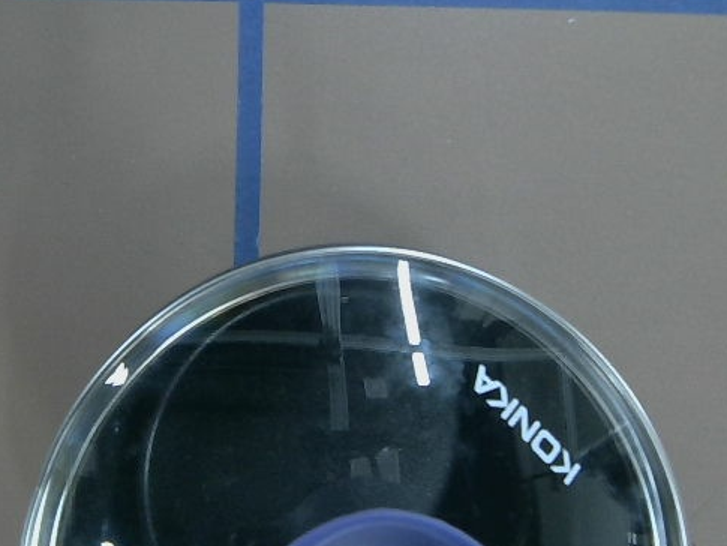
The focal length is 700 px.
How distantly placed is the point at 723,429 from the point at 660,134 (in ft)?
0.407

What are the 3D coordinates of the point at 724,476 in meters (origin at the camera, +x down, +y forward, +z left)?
(0.083, 0.294, -0.147)

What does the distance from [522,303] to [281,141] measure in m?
0.117

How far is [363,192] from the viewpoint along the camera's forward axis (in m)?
0.282

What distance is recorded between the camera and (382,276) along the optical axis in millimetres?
228

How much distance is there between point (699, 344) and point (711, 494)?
0.061 meters

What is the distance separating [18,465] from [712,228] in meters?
0.295

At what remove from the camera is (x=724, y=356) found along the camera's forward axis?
0.968 ft

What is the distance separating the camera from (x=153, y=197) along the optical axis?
27.4cm

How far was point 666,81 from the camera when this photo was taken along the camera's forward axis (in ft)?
0.970

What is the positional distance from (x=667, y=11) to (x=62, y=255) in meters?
0.270

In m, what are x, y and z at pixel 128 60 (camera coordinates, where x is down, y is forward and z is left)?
(-0.086, 0.274, 0.095)

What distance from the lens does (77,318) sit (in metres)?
0.270

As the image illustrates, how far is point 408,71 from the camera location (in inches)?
11.24

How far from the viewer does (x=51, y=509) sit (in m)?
0.212

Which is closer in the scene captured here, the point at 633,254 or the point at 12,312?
the point at 12,312

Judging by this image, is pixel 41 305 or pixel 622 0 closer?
pixel 41 305

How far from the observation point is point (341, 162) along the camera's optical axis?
0.925 feet

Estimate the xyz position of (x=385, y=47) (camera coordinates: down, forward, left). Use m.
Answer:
(-0.093, 0.285, -0.009)

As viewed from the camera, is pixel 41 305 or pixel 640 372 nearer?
pixel 41 305

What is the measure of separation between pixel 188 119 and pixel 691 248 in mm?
214
